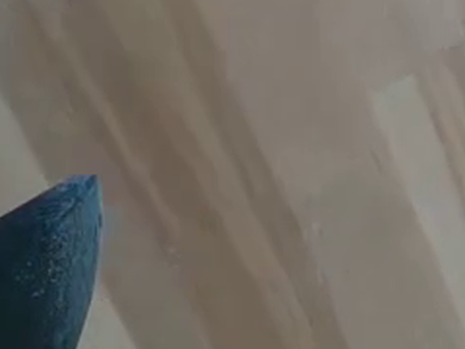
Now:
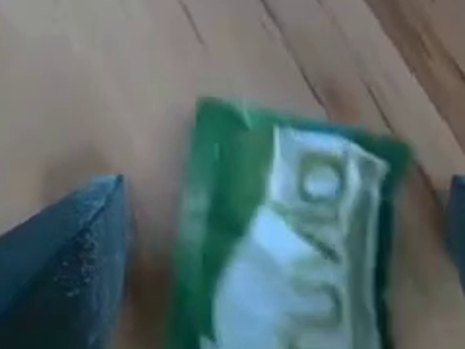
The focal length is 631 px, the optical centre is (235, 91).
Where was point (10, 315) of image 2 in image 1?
on the gripper
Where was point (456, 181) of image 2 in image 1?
on the gripper
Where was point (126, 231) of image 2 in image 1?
on the gripper
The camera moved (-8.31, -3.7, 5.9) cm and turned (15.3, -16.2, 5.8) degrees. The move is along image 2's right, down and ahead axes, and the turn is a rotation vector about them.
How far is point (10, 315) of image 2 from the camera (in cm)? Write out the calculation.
Same point in image 1: it moves with the camera, so can't triangulate
Depth by eye ≈ 6.3 cm
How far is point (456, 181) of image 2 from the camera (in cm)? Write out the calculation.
Same point in image 1: it moves with the camera, so can't triangulate
Depth by eye ≈ 10.5 cm
